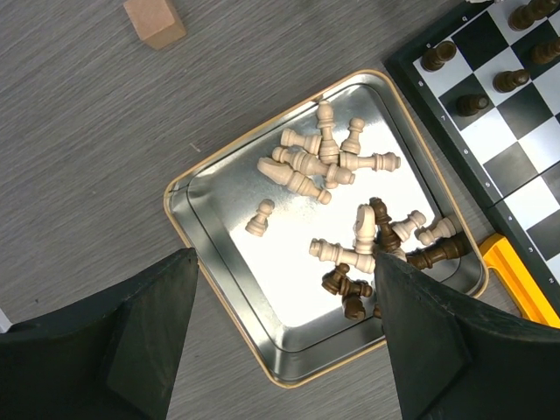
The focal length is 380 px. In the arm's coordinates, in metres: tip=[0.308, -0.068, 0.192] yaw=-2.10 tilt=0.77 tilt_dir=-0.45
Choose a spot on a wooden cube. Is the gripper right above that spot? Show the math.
Wooden cube: pixel (148, 17)
Going straight down, the gripper lands at: (302, 210)
Gap right in the picture ~ -0.113 m
Gap up in the picture ~ 0.148 m
Picture right, in the arm's axes = (cos(yaw), sin(yaw)) = (cos(-2.10), sin(-2.10)) = (-0.505, -0.863)
Picture up, in the arm's axes = (-sin(yaw), cos(yaw)) = (0.863, -0.505)
Move = gap right * picture right + gap up * picture up = -0.113 * (-0.505, -0.863) + 0.148 * (0.863, -0.505) = (0.185, 0.023) m
Goal = tip + move = (0.308, -0.068) + (0.185, 0.023) = (0.493, -0.045) m
Length of the move = sqrt(0.185**2 + 0.023**2) = 0.186 m
Lined up (within 0.02 m)? 0.186 >= 0.02, so no
